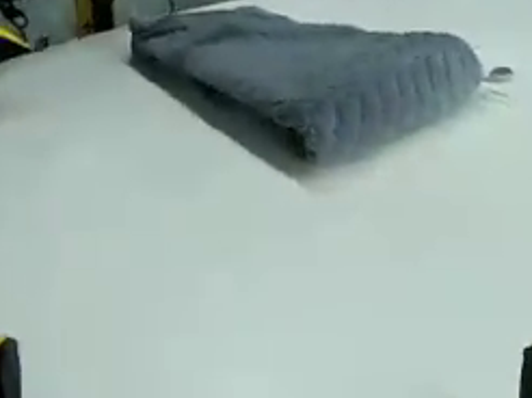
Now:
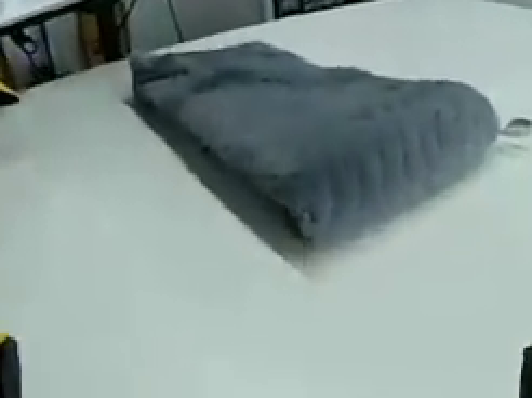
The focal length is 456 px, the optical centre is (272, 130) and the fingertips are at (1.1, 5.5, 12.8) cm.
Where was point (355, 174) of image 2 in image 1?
[356, 100]
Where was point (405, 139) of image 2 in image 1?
[399, 77]
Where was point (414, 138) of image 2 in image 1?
[408, 77]
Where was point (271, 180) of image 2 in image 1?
[276, 105]
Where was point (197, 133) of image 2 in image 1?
[201, 77]
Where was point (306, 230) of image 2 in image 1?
[310, 145]
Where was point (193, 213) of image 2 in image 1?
[196, 149]
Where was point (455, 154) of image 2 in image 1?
[445, 93]
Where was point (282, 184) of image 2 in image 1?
[287, 108]
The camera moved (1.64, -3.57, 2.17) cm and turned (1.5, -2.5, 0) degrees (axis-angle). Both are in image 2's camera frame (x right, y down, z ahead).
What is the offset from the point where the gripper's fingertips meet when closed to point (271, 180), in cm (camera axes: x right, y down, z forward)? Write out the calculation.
In image 1: (276, 105)
Lens distortion: small
Corrected for the turn = (276, 105) rotated by (-1.5, 2.5, 0) degrees = (296, 117)
Parallax in y = 117 - 180 = -63 px
Pixels from centre = 117 - 130 = -13 px
Depth = (focal length · move down - pixels from centre · move ahead) / parallax = (456 · (-3.57) - (-13) · 2.17) / (-63) = (-1627.92 - (-28.21)) / (-63) = -1599.71 / (-63) = 25.4 cm
Right of the camera = (x - centre x) · depth / focal length = (271 - 272) · 25.4 / 456 = -0.1 cm
Down from the camera = (y - centre y) · depth / focal length = (180 - 130) · 25.4 / 456 = 2.8 cm
From the fingertips = (right, down, depth) - fingertips = (-0.1, 2.8, 25.4) - (1.1, 5.5, 12.8) = (-1.2, -2.7, 12.6) cm
Would closing now pinch that exact spot? no
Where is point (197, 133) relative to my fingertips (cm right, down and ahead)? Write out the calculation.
In image 1: (201, 77)
Lens distortion: small
Corrected for the turn = (201, 77) rotated by (-1.5, 2.5, 0) degrees = (221, 89)
Parallax in y = 89 - 133 = -44 px
Pixels from centre = 89 - 130 = -41 px
Depth = (focal length · move down - pixels from centre · move ahead) / parallax = (456 · (-3.57) - (-41) · 2.17) / (-44) = (-1627.92 - (-88.97)) / (-44) = -1538.95 / (-44) = 35.0 cm
Right of the camera = (x - centre x) · depth / focal length = (197 - 272) · 35.0 / 456 = -5.8 cm
Down from the camera = (y - centre y) · depth / focal length = (133 - 130) · 35.0 / 456 = 0.2 cm
From the fingertips = (right, down, depth) - fingertips = (-5.8, 0.2, 35.0) - (1.1, 5.5, 12.8) = (-6.9, -5.3, 22.2) cm
Would closing now pinch that exact spot? no
